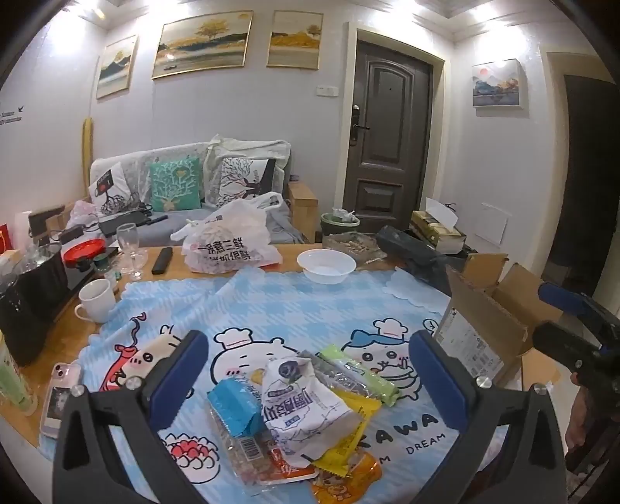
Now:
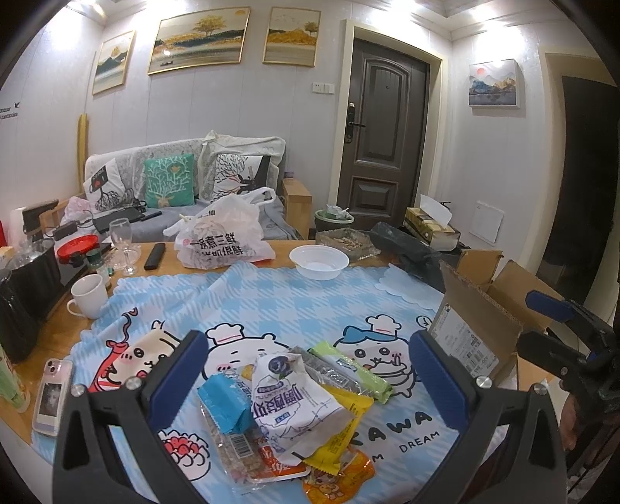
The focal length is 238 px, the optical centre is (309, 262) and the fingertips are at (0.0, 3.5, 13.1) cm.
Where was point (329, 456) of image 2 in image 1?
[337, 458]
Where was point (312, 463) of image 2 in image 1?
[321, 465]
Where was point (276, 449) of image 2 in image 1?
[285, 451]
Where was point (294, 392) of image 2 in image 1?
[304, 396]
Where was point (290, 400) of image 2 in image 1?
[300, 403]
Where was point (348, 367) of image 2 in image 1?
[355, 370]
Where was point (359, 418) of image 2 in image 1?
[367, 421]
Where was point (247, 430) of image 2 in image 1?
[257, 433]
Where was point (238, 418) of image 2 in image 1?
[248, 422]
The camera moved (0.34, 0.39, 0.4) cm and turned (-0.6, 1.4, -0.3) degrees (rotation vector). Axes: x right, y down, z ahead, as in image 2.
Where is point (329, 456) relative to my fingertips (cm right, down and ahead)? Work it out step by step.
Same point in image 1: (337, 458)
Lens distortion: too large to triangulate
Depth by eye ~ 17.5 cm
Right of the camera ~ 1.9 cm
Down from the camera ~ 19.0 cm
Offset = (right, down, depth) - fingertips = (1.9, 19.0, 17.5) - (0.0, 3.5, 13.1) = (1.9, 15.5, 4.4) cm
Would the fingertips close on that exact spot? no
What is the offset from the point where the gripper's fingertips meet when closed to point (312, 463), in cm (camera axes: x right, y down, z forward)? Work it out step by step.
Same point in image 1: (321, 465)
Lens distortion: too large to triangulate
Depth by eye ~ 17.3 cm
Right of the camera ~ 0.3 cm
Down from the camera ~ 19.9 cm
Offset = (right, down, depth) - fingertips = (0.3, 19.9, 17.3) - (0.0, 3.5, 13.1) = (0.3, 16.4, 4.2) cm
Would the fingertips close on that exact spot? no
